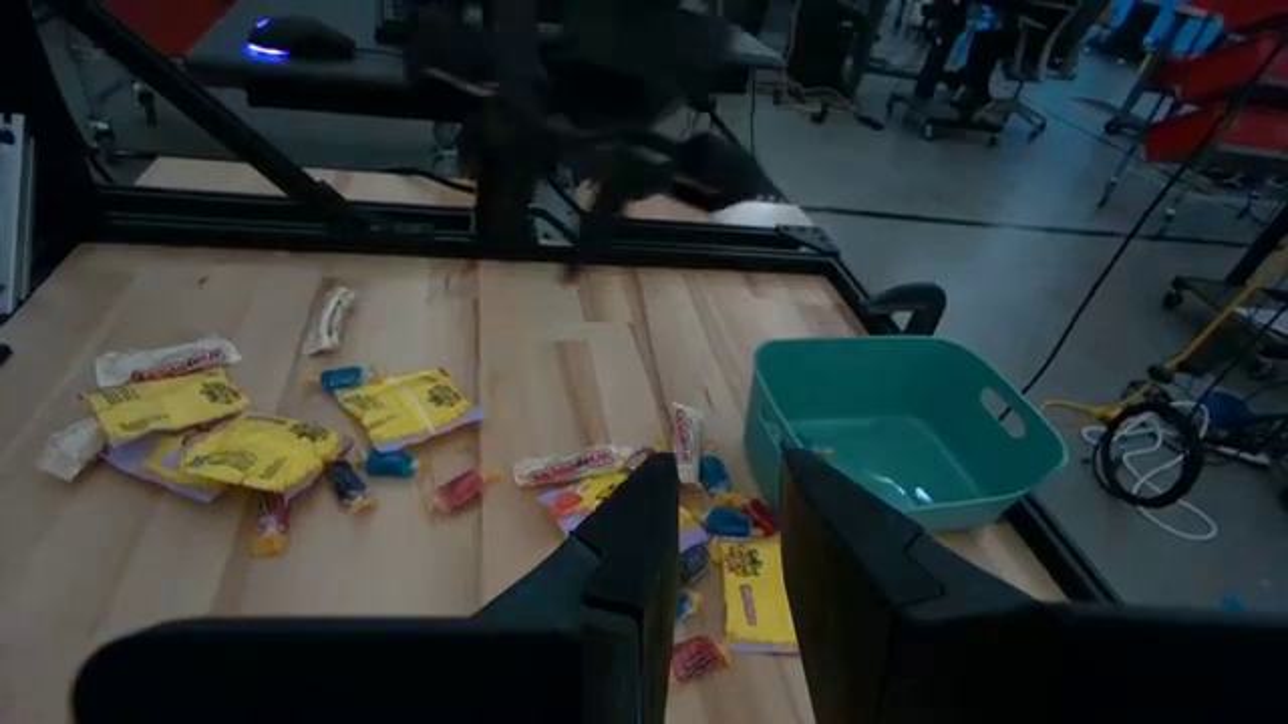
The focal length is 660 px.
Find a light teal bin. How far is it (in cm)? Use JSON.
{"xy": [882, 401], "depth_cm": 55.1}
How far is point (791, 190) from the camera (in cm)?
322.0
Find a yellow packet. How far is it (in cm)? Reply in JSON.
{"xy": [164, 405], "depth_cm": 41.2}
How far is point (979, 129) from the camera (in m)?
4.551
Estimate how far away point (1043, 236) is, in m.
3.317
